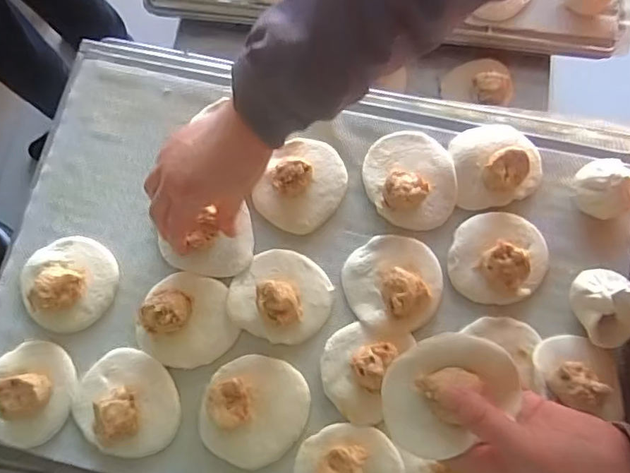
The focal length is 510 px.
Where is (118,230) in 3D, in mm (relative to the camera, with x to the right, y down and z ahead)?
(-197, -6, 521)

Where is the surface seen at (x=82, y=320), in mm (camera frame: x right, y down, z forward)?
(-222, 81, 496)

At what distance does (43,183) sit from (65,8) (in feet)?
3.287

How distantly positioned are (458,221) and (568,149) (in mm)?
137

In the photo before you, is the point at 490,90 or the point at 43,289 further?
the point at 490,90

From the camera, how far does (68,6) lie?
1.315 meters

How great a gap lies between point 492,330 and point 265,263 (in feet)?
0.727

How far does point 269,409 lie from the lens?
1.555 ft

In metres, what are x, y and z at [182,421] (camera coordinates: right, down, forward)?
(-0.121, 0.168, 0.472)

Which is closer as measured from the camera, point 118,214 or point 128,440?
point 128,440

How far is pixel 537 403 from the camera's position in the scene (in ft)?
1.178

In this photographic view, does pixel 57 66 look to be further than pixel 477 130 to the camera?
Yes

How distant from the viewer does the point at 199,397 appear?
1.578 feet

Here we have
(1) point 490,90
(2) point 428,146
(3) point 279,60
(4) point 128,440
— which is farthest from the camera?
(1) point 490,90

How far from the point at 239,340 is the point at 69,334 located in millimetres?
164

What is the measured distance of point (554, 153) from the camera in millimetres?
516

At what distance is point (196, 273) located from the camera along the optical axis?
502 mm

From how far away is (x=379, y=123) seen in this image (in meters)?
0.529

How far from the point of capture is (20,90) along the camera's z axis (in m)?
1.235

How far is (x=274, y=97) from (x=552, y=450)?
0.974 ft

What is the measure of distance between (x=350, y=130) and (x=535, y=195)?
195 mm

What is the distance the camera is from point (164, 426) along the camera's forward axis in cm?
46.5

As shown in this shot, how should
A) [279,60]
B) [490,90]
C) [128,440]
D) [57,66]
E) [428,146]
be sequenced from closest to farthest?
[279,60] < [128,440] < [428,146] < [490,90] < [57,66]
